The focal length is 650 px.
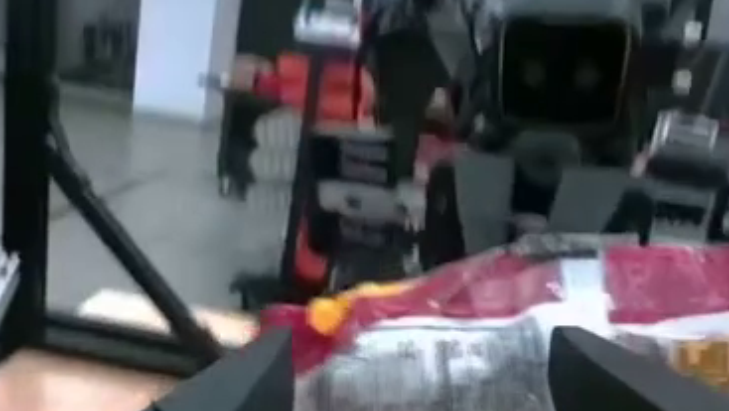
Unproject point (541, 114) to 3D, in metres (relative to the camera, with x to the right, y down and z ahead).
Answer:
(0.065, -0.033, 0.238)

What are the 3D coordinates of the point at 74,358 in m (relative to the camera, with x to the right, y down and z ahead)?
(-0.319, 0.169, 0.691)

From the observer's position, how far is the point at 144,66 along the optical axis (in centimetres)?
517.4

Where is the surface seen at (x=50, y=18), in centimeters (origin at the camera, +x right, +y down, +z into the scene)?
(-30.6, -18.1, 63.1)

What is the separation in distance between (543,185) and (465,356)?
4.67 inches

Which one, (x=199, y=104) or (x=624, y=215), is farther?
(x=199, y=104)

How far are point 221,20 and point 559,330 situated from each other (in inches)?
207.87

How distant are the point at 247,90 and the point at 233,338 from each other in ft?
9.327

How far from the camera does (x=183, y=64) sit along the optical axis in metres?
5.146

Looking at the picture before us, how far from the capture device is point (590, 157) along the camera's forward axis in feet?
0.770

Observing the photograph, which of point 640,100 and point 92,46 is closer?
point 640,100

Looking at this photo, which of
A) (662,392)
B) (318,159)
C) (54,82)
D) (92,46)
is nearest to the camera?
(662,392)

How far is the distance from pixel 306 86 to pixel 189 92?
2749 mm

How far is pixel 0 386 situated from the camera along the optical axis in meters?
0.617

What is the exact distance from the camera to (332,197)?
264mm

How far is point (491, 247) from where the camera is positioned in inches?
8.26

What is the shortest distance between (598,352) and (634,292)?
4.7 cm

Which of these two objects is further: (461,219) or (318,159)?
(318,159)

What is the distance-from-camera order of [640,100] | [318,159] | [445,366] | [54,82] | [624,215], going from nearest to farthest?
[445,366] → [624,215] → [640,100] → [318,159] → [54,82]

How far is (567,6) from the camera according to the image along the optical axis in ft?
0.727

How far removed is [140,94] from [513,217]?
17.763 feet

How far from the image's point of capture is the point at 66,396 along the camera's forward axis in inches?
24.46

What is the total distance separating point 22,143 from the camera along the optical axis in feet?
2.101
